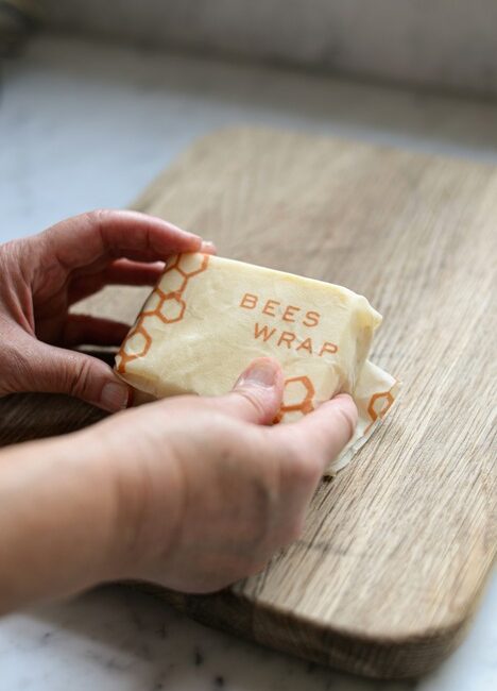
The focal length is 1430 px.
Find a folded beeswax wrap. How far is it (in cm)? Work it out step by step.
Location: (252, 327)
Edges: (139, 315), (394, 378)
Apparent span = √((394 − 139)² + (378 − 315)²) = 263 px
Actual span ≈ 11.5 cm
Distance = focal length × actual span / apparent span = 1430 × 11.5 / 263 = 62.5 cm
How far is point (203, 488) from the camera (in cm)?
54.2
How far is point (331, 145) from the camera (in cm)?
83.8
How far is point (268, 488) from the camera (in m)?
0.552
